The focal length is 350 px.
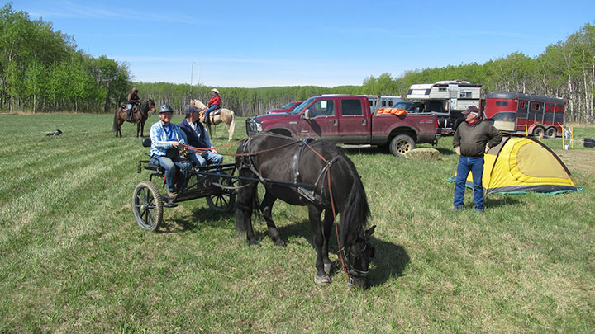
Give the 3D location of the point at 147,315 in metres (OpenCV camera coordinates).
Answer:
(-1.51, 1.49, 3.47)

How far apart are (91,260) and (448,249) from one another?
497 cm

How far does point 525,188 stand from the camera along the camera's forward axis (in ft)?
26.5

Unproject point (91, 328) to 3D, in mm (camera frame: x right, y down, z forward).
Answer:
(-1923, 1511, 3223)

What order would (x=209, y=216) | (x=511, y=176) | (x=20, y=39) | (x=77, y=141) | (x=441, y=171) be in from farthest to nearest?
1. (x=20, y=39)
2. (x=77, y=141)
3. (x=441, y=171)
4. (x=511, y=176)
5. (x=209, y=216)

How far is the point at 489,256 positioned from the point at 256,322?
3.50m

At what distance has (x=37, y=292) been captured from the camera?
373cm

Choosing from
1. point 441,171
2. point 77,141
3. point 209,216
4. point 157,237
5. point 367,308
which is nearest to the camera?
point 367,308

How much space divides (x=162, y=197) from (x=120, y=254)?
1069 millimetres

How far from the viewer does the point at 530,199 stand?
7.54 meters

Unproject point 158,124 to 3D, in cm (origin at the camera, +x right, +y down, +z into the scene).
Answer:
(-227, -69, 562)

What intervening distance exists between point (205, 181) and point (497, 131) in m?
5.56

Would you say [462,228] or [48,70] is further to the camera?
[48,70]

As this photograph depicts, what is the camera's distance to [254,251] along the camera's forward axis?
16.2 feet

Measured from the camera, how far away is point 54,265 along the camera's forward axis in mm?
4320

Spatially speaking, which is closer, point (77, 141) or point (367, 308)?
point (367, 308)

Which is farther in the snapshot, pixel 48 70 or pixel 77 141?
pixel 48 70

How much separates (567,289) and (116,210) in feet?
23.0

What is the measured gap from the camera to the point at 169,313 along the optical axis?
3.50m

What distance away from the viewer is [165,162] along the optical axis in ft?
17.7

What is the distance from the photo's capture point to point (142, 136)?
1778 centimetres

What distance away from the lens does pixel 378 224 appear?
19.7 feet

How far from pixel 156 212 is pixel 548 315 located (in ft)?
16.9
